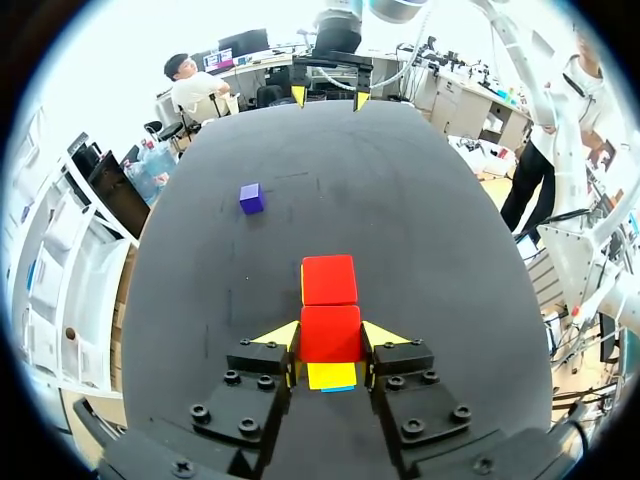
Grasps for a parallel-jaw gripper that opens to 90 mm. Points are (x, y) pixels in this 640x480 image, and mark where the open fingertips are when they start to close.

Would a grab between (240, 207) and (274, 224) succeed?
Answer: No

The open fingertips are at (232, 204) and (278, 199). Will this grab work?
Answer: Yes

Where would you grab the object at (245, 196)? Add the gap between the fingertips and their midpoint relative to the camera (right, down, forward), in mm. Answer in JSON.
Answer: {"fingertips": [[238, 205], [270, 199]], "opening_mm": 53, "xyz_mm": [-116, -65, 305]}

